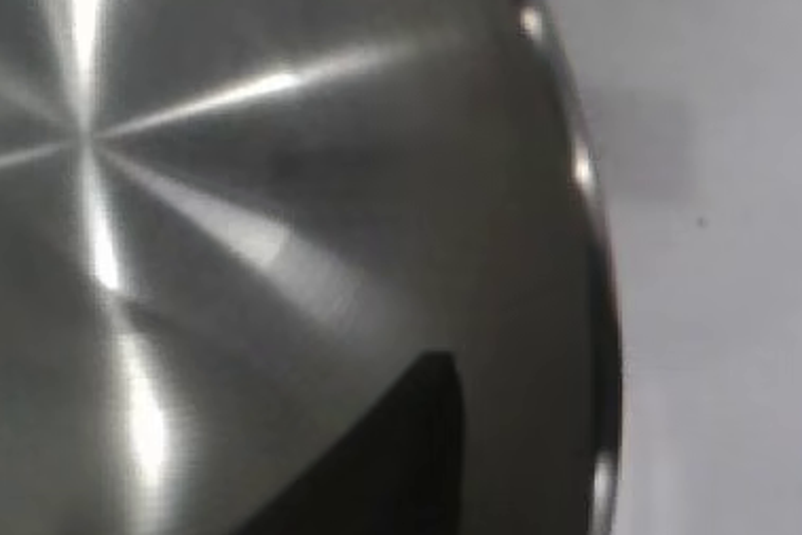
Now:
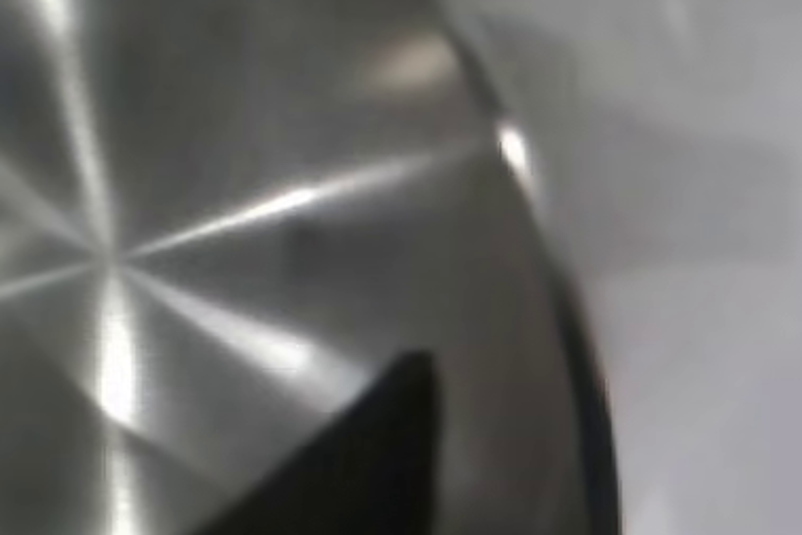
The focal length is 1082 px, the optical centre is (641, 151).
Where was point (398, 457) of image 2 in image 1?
on the gripper
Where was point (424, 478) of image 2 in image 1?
on the gripper
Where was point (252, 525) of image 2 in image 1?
on the gripper
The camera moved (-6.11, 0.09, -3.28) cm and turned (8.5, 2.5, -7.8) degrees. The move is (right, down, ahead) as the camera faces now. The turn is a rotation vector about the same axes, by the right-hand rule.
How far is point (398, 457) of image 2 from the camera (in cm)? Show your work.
Same point in image 1: it moves with the camera, so can't triangulate
Depth by eye ≈ 10.2 cm
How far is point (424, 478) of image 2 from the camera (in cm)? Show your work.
Same point in image 1: it moves with the camera, so can't triangulate
Depth by eye ≈ 11.3 cm
